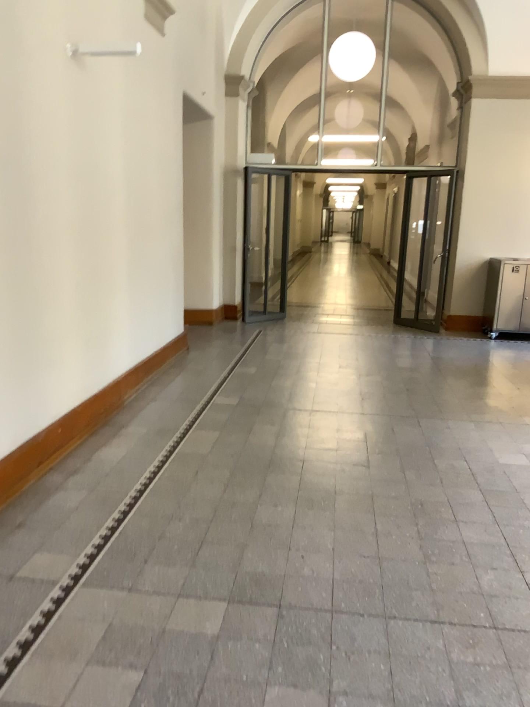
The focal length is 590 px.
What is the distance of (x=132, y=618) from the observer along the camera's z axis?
7.13ft

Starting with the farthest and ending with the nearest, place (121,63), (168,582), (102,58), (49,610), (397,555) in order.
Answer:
(121,63)
(102,58)
(397,555)
(168,582)
(49,610)

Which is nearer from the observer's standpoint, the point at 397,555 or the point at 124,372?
the point at 397,555

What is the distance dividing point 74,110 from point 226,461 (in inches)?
92.1

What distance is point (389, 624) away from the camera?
2.18 meters

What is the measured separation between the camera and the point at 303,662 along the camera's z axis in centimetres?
197

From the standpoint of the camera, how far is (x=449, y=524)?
289 cm

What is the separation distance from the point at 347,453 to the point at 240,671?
197cm

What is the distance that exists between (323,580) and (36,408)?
1865 mm

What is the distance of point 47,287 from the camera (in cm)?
335

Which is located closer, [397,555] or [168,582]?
[168,582]

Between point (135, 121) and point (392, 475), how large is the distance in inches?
132

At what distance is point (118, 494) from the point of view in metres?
3.13

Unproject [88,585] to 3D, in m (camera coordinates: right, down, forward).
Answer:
(-0.71, 0.97, 2.37)

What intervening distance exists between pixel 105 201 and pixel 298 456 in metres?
2.22

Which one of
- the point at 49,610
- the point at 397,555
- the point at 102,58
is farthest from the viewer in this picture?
the point at 102,58

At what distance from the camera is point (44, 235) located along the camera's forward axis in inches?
129

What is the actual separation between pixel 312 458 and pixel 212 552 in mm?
1186

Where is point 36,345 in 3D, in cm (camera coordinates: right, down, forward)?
(-127, 0, 327)

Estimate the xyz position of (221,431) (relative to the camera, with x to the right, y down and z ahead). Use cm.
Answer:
(-30, 59, 408)

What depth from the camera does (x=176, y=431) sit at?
4051 mm

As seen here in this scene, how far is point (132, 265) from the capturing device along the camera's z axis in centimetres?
477
